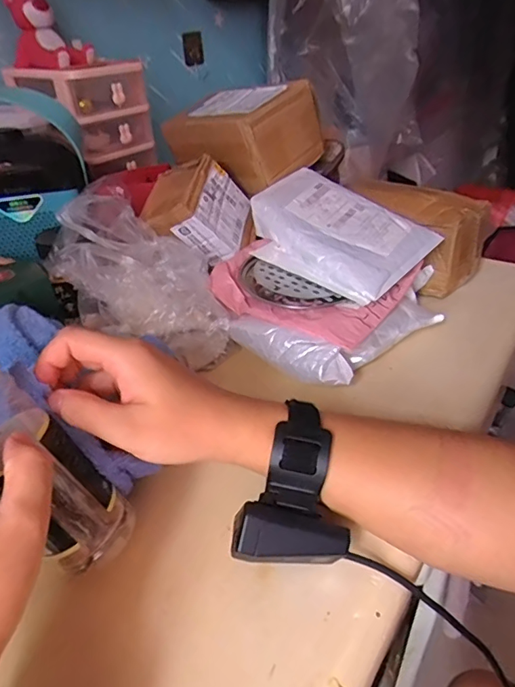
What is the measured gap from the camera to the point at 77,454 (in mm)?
300

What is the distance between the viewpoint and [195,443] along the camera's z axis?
0.949 feet

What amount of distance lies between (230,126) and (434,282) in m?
0.300

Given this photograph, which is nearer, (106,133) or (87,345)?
(87,345)

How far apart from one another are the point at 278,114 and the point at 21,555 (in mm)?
502

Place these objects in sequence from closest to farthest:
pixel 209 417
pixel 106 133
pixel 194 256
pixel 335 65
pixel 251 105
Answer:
pixel 209 417 < pixel 194 256 < pixel 251 105 < pixel 106 133 < pixel 335 65

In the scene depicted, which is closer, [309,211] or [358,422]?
[358,422]

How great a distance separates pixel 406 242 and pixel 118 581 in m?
0.412

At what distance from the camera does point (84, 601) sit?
12.17 inches

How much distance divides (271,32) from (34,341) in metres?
0.624

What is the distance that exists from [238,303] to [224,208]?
129 millimetres

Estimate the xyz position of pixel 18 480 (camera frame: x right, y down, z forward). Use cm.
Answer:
(-11.5, 6.6, 22.9)

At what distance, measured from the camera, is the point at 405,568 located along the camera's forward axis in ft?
1.029

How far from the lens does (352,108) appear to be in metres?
0.916

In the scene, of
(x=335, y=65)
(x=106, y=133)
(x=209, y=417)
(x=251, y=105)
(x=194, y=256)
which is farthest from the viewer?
(x=335, y=65)

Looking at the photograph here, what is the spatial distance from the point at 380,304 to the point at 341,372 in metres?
0.088

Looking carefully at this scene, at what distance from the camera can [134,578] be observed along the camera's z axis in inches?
12.55

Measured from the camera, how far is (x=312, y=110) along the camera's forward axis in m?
0.578

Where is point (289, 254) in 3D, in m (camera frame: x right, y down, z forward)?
(0.035, -0.098, 0.523)

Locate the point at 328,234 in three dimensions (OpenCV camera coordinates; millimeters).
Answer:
(77, -118, 512)

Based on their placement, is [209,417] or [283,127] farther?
[283,127]

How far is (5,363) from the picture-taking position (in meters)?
0.386

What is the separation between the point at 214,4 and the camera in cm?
88.4
